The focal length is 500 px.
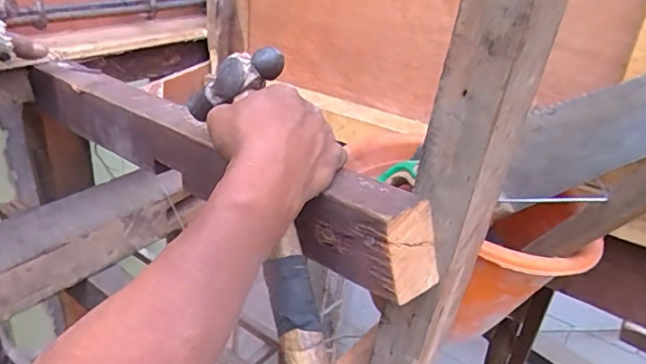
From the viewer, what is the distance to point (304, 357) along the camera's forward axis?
1.106 feet

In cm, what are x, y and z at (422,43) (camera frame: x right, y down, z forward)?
(12.9, -18.1, 65.7)

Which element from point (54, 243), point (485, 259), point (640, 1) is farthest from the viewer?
point (54, 243)

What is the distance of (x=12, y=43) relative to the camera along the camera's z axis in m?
0.51

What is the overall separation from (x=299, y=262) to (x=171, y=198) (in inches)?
19.94

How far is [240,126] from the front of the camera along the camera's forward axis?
1.103 feet

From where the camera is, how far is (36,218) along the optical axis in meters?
0.72

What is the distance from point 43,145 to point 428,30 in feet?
1.98

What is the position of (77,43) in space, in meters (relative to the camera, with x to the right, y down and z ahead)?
(-0.324, -0.183, 0.664)

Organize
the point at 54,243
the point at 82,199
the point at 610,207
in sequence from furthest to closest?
the point at 82,199 → the point at 54,243 → the point at 610,207

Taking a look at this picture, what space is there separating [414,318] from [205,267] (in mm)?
205

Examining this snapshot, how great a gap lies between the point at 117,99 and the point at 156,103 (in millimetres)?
43

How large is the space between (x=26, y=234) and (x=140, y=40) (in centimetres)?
31.3

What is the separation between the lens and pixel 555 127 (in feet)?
1.61

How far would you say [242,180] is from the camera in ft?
1.01

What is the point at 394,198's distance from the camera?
0.37 m

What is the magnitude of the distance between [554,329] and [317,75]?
2.17 metres

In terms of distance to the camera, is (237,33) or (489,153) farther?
(237,33)

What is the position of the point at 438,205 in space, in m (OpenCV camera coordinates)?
(0.085, 0.018, 0.372)

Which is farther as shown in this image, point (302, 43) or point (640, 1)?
point (302, 43)

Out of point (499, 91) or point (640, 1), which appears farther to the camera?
point (640, 1)

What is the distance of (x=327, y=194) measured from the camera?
37.0 cm

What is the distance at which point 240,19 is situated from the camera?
82.8cm
